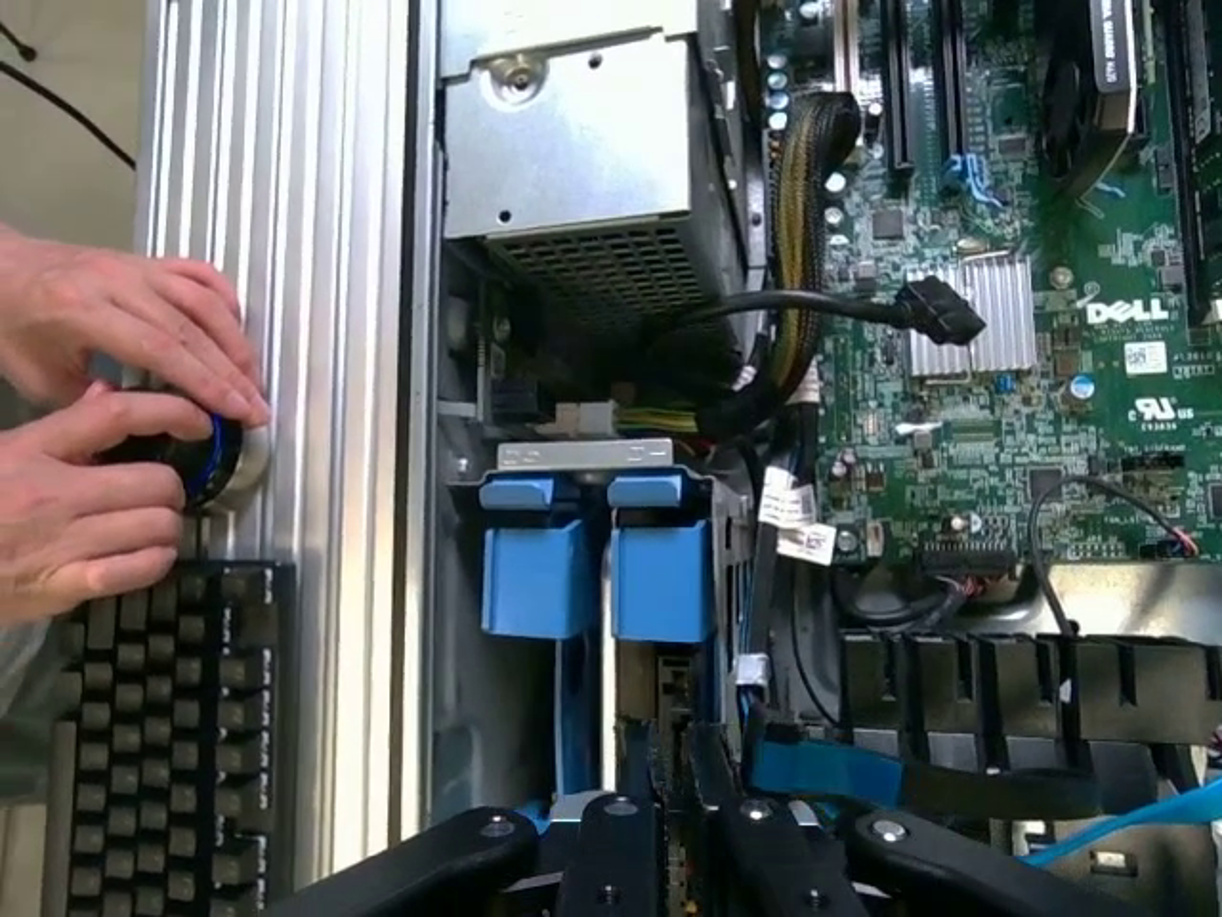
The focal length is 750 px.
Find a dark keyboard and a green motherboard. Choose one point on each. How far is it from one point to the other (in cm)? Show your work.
Dark keyboard: at (172, 753), depth ≈ 34.8 cm
Green motherboard: at (940, 449), depth ≈ 29.1 cm
Difference across the image ≈ 36.1 cm
Depth difference = 34.8 - 29.1 = 5.7 cm
Straight-line distance = √(difference across the image² + depth difference²) = √(36.1² + 5.7²) = 36.5 cm
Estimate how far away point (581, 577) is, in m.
0.188
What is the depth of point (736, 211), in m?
0.274
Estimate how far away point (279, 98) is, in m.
0.418
